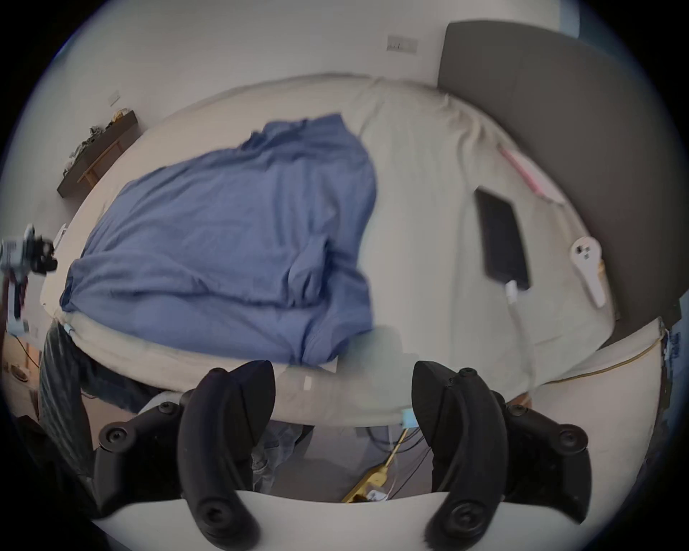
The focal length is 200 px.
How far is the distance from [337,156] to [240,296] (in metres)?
0.249

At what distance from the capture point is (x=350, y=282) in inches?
7.20

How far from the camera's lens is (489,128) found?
1.474 feet

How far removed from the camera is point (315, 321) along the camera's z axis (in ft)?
0.541

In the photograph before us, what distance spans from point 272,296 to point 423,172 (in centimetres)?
27.9

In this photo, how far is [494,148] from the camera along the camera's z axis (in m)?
0.368

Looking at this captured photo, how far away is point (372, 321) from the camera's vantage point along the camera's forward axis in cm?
16.7

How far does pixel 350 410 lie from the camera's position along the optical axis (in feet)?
0.468

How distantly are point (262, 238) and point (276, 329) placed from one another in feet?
0.345

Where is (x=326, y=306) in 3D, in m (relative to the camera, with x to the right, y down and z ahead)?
(-0.016, 0.026, 0.172)

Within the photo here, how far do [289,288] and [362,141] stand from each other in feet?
0.990

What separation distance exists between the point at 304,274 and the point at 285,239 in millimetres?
60

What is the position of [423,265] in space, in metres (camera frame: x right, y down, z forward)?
(0.082, -0.010, 0.200)

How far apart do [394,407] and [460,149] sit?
0.474 m

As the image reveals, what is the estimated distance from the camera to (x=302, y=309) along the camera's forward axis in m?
0.172

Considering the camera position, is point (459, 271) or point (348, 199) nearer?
point (459, 271)

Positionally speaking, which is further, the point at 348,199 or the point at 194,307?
the point at 348,199

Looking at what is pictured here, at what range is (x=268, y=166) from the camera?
0.889 feet

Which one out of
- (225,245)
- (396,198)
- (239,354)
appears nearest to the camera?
(239,354)

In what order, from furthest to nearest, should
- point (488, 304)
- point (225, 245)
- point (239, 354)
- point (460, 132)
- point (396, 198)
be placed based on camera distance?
point (460, 132) > point (396, 198) > point (225, 245) > point (488, 304) > point (239, 354)

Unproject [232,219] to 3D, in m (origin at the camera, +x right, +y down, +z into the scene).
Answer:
(-0.143, -0.072, 0.228)

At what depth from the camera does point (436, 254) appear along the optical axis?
8.14 inches

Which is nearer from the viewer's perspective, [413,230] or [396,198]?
[413,230]
